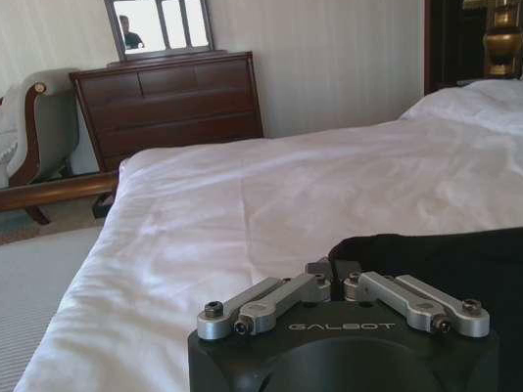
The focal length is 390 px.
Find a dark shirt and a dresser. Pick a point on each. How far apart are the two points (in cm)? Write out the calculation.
Dark shirt: at (132, 38), depth ≈ 281.0 cm
Dresser: at (193, 99), depth ≈ 262.6 cm
Difference across the image ≈ 70.1 cm
Depth difference = 281.0 - 262.6 = 18.4 cm
Distance = sqrt(difference across the image^2 + depth difference^2) = sqrt(70.1^2 + 18.4^2) = 72.5 cm
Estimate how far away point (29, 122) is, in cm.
222.1
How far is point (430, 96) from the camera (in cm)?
154.6
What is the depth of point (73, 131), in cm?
277.4
